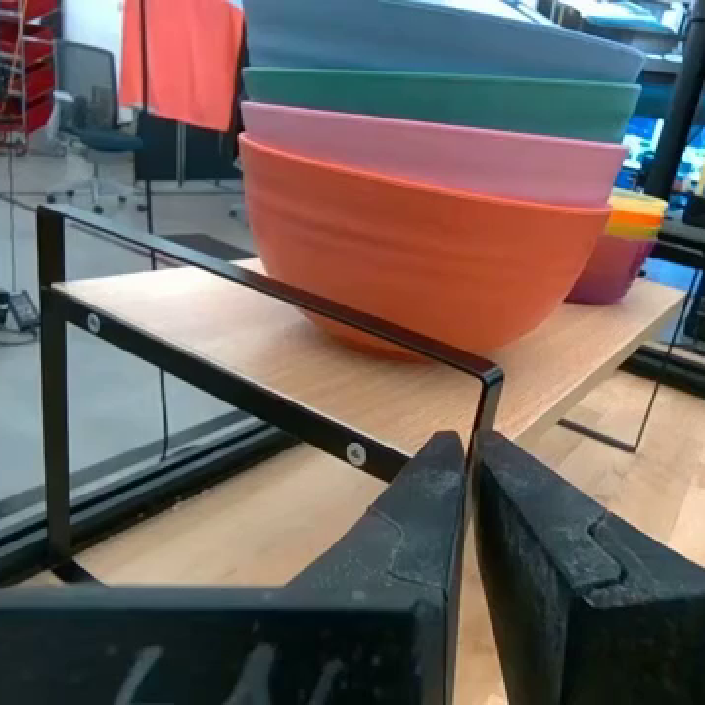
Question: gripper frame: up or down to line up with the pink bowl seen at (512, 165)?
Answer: Up

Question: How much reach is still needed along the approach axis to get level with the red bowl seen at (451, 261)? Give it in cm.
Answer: 10.4 cm

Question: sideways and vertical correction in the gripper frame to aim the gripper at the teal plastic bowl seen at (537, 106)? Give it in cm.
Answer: Right: 2.6 cm / up: 6.1 cm

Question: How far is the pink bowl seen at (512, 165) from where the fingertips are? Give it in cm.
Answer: 11.2 cm

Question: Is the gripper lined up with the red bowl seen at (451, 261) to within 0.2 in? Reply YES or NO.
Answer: NO

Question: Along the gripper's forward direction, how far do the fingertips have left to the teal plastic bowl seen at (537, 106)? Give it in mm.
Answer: 103 mm

